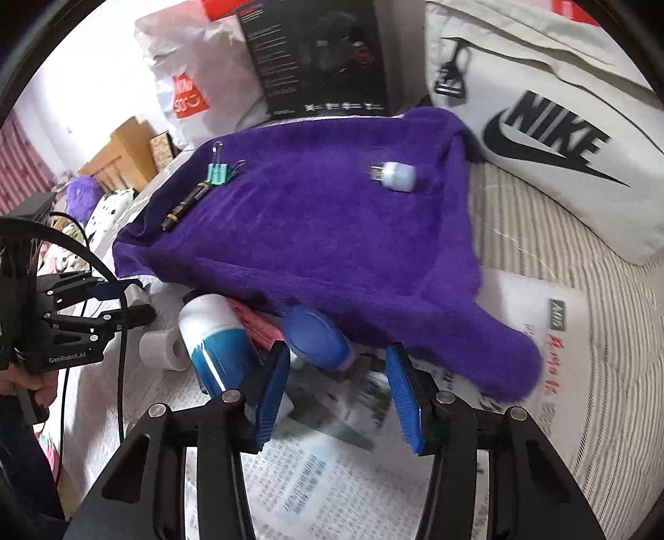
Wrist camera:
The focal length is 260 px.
Looking at this photo, would you say pixel 387,127 is nearer to the camera than pixel 485,94? True or false? false
Tell me the distance between pixel 176,319 and pixel 340,199. No need to be exact. They're about 168 mm apart.
Pixel 485,94 from pixel 387,127, distance? No need to be exact. Straight line: 107 mm.
What's the range from the camera to pixel 282,339? No need to be exact. That's 137 mm.
camera to pixel 250,200 distance pls
No need to be exact. Roughly 232 mm.
